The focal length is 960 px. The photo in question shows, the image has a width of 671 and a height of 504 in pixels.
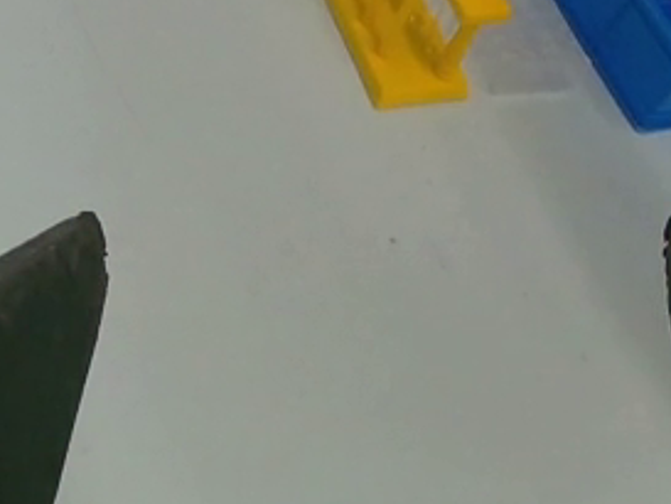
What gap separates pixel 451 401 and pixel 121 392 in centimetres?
18.8

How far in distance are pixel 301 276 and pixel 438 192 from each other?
124 mm

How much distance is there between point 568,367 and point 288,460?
19.4cm

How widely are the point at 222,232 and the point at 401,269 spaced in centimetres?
11.5

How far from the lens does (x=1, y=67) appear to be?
601mm

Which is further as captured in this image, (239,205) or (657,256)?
(657,256)

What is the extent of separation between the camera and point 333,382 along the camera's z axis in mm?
560

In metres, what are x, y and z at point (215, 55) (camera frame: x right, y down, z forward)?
(-0.083, -0.136, 0.658)

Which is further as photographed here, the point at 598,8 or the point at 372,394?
the point at 598,8

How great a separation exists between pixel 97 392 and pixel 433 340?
0.199 meters

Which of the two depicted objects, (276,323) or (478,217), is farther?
(478,217)

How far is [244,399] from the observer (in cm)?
53.9

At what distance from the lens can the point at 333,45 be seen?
2.289 feet

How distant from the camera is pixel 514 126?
70.9 cm

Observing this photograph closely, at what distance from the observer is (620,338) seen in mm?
635

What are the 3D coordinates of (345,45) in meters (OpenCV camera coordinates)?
(0.008, -0.153, 0.701)

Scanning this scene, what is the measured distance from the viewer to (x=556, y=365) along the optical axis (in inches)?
24.04

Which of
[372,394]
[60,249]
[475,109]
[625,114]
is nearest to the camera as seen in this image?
[60,249]

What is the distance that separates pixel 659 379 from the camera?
628 mm

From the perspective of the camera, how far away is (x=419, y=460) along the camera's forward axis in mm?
551

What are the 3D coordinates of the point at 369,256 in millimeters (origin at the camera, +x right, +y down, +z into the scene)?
(22, 2, 611)

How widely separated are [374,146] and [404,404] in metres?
0.185

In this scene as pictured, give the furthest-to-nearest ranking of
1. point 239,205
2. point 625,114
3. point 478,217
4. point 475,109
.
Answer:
point 625,114, point 475,109, point 478,217, point 239,205
